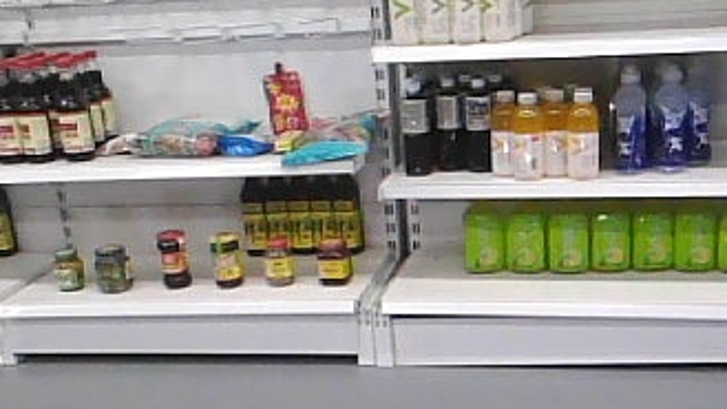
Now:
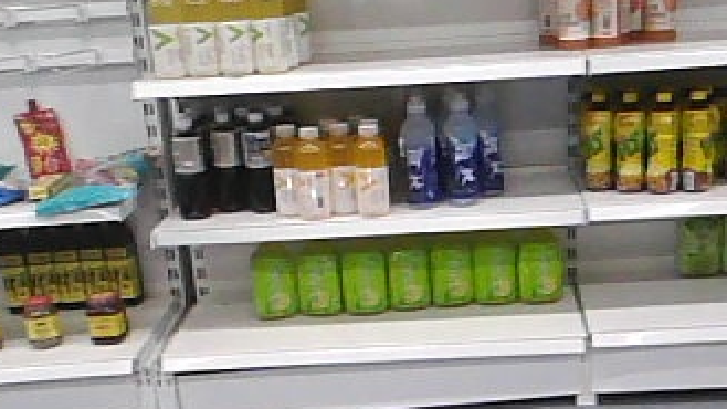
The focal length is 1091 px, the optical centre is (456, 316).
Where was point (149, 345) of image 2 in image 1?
[369, 289]
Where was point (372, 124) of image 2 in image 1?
[586, 92]
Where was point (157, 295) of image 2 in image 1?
[376, 245]
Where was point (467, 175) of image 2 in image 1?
[675, 144]
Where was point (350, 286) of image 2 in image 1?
[555, 245]
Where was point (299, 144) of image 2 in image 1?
[517, 109]
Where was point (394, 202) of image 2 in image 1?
[603, 167]
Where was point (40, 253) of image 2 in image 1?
[277, 201]
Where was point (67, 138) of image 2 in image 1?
[306, 98]
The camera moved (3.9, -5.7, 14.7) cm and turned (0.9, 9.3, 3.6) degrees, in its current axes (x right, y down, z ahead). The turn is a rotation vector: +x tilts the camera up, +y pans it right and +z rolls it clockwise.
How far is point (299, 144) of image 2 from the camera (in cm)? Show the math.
Match in image 1: (517, 109)
Lens distortion: small
With the camera's turn undone = (517, 109) rotated by (-0.9, -9.3, -3.6) degrees = (327, 128)
Disparity in x = 327 - 299 = 28 px
Pixels from centre = 327 - 456 = -129 px
Depth = (focal length · move right - pixels from centre · move ahead) / disparity = (1091 · 3.9 - (-129) · 14.7) / 28 = (4254.9 - (-1896.3)) / 28 = 6151.2 / 28 = 219.7 cm
